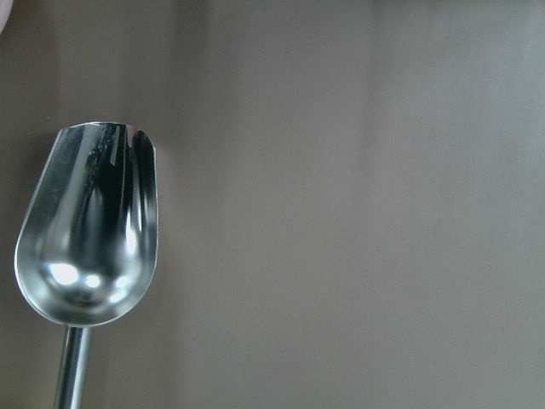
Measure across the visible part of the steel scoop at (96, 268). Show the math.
Real size ~ 9.7 cm
Edge pixels: (17, 241), (148, 286)
Size in pixels = sqrt((148 - 17)**2 + (286 - 241)**2) = 139 px
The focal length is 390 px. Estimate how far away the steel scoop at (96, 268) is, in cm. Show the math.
Distance from the camera = focal length * real size / size in pixels = 390 * 9.7 / 139 = 27.2 cm
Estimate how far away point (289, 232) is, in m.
0.330
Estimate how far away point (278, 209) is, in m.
0.327
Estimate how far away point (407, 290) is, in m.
0.345
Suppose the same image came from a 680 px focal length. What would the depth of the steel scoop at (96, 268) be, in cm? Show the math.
Distance from the camera = focal length * real size / size in pixels = 680 * 9.7 / 139 = 47.5 cm
